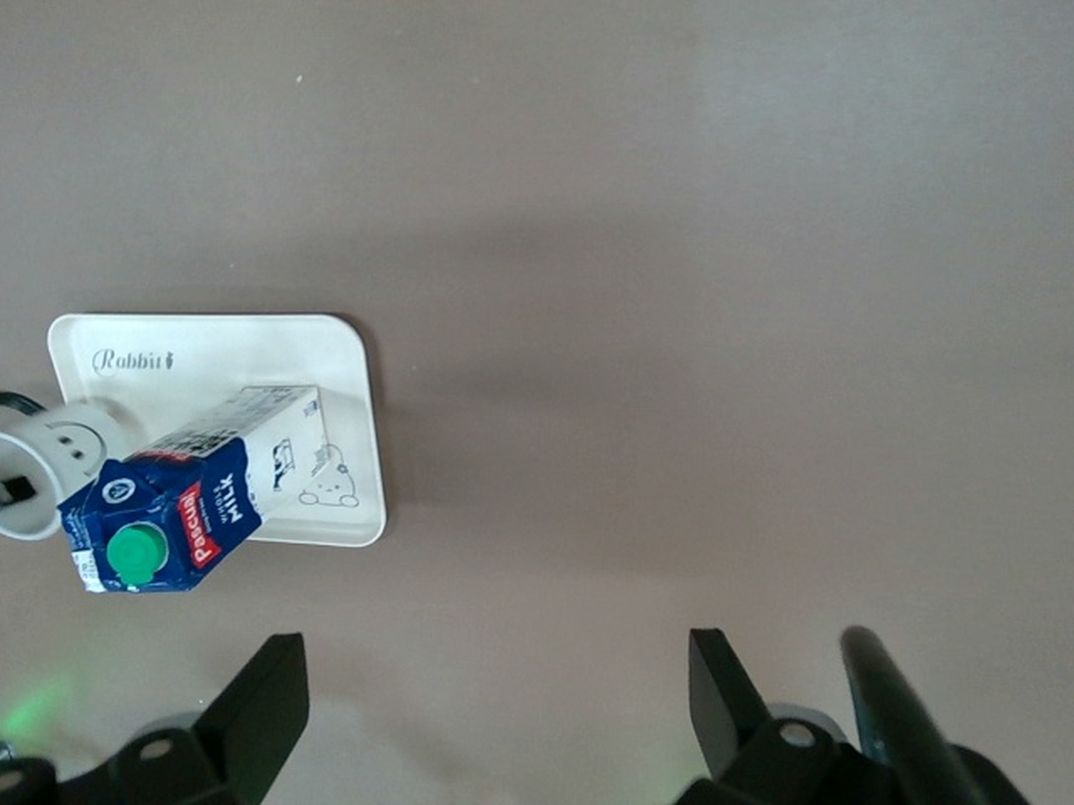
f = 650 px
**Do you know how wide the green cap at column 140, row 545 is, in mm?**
36 mm

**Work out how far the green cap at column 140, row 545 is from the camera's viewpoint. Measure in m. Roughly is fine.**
Depth: 0.39 m.

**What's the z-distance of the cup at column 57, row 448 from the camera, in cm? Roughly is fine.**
Depth: 53 cm.

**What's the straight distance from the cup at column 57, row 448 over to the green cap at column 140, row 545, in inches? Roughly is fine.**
Roughly 8 in in a straight line.

